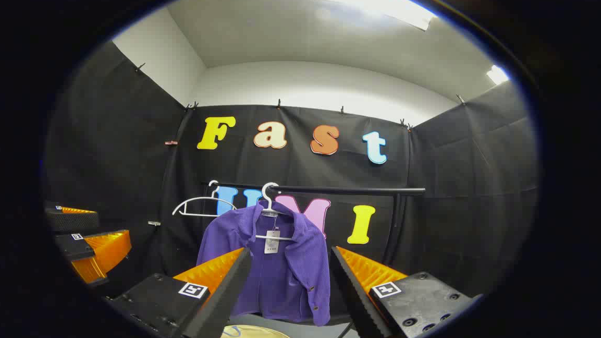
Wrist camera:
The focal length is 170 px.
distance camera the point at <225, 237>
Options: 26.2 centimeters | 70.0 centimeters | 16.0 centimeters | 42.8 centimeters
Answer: 42.8 centimeters
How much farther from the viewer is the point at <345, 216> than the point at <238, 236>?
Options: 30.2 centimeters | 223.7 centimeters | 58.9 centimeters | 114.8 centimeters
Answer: 58.9 centimeters
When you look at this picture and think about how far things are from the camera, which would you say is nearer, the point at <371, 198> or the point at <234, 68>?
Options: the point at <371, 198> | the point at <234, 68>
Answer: the point at <371, 198>
